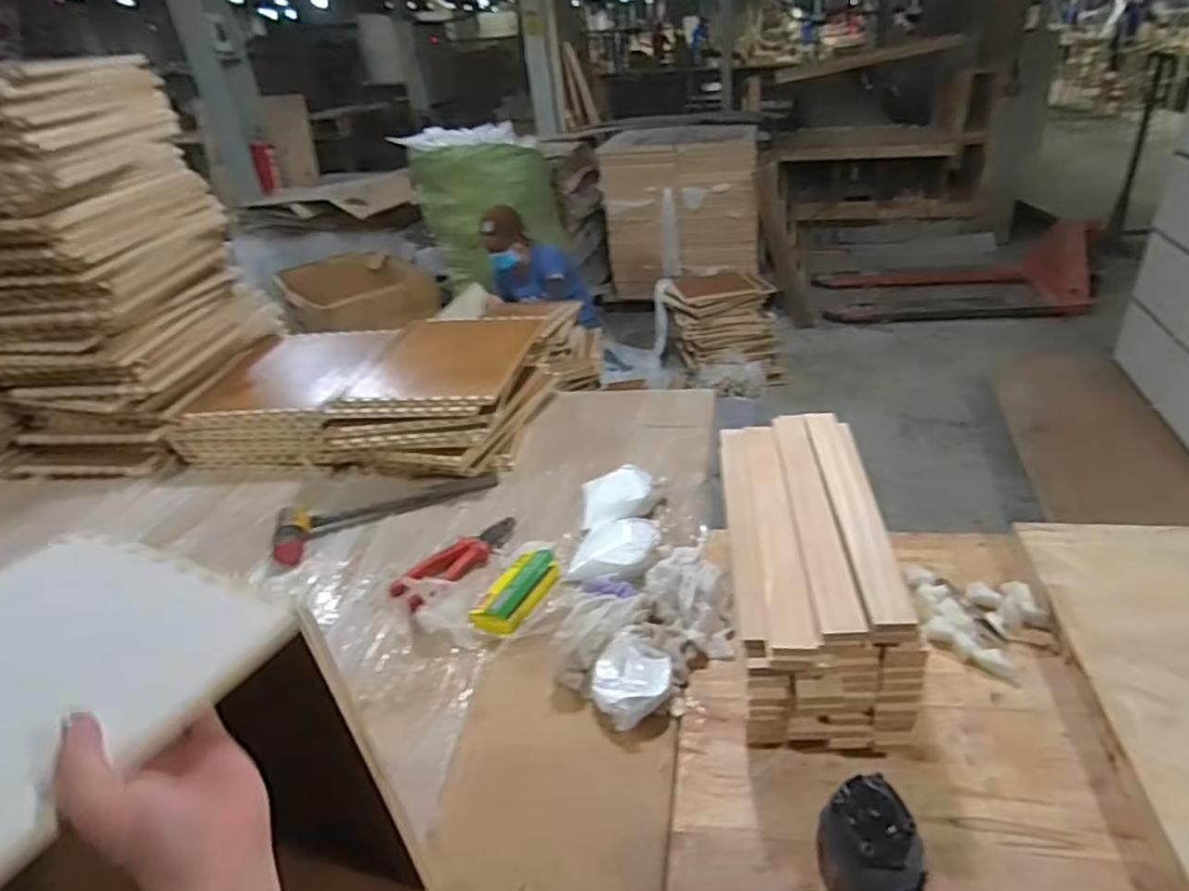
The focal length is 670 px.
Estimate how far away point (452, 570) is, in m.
0.950
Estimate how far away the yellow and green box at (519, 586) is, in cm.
88.2
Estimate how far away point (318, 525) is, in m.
1.073
